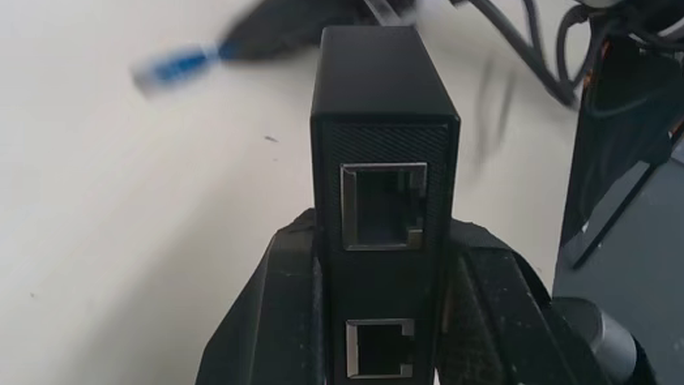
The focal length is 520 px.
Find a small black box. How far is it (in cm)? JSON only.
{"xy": [383, 197], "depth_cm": 7.4}
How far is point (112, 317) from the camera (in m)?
0.172
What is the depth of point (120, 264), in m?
0.184
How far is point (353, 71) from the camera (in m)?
0.085
